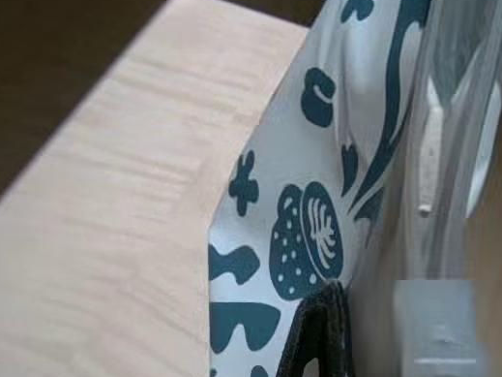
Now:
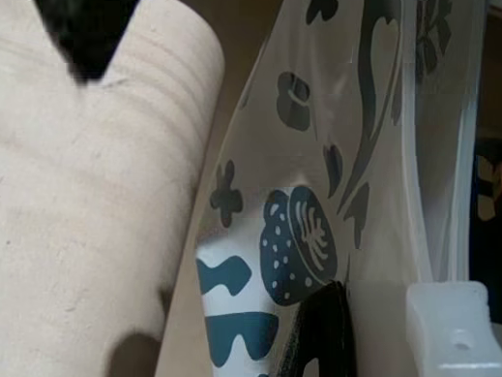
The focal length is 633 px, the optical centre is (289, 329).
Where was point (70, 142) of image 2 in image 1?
hidden
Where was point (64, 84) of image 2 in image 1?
hidden
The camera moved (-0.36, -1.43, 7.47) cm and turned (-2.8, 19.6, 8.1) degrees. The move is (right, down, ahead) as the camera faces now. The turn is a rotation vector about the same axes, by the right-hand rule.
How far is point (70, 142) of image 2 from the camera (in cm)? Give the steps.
Match in image 1: hidden, so can't triangulate
Depth ~ 25.2 cm
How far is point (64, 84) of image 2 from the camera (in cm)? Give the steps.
Match in image 1: hidden, so can't triangulate
Depth ~ 26.5 cm
